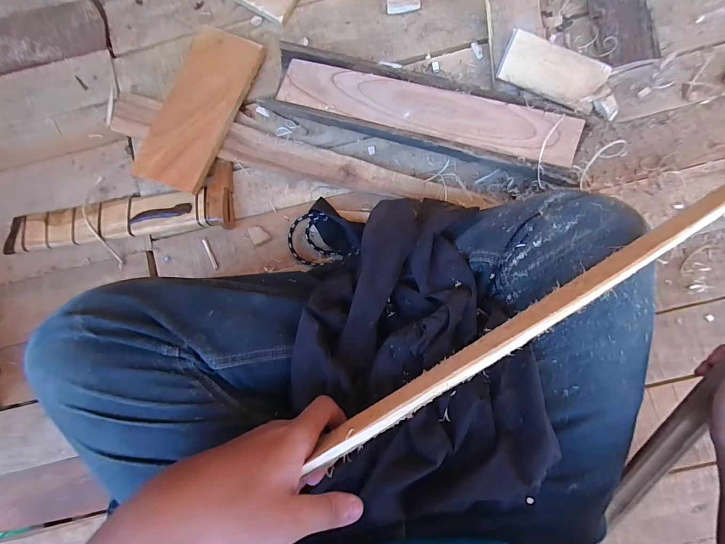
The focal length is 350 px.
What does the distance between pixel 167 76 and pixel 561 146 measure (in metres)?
0.565

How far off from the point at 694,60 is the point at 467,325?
1.779 feet

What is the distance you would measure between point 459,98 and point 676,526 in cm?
61.6

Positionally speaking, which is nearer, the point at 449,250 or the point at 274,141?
the point at 449,250

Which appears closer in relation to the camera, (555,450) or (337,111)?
(555,450)

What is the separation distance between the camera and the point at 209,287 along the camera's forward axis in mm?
318

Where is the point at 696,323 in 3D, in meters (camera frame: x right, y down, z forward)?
(0.447, 0.069, 0.468)

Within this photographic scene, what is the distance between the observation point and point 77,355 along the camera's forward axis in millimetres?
258

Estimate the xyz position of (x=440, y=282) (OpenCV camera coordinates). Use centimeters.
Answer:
(7.3, 1.0, 32.6)

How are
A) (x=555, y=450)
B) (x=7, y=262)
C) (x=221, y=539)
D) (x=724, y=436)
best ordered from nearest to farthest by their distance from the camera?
(x=221, y=539) < (x=555, y=450) < (x=724, y=436) < (x=7, y=262)

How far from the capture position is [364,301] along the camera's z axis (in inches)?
12.83

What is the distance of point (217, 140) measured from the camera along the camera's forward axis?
495 mm

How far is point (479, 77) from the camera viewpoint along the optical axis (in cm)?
50.4

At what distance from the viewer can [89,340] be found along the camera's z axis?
0.855 feet

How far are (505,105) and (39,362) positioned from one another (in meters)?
0.531

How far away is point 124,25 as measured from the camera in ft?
1.777

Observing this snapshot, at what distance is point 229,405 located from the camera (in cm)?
29.4

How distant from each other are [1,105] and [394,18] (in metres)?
0.607

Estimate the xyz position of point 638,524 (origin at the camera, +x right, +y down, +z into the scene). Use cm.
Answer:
(36.6, 33.5, 46.3)

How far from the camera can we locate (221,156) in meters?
0.505

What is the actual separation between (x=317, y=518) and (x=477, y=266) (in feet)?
0.750

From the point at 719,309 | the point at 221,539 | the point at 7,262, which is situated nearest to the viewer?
the point at 221,539

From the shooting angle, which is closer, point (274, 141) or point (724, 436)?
point (724, 436)
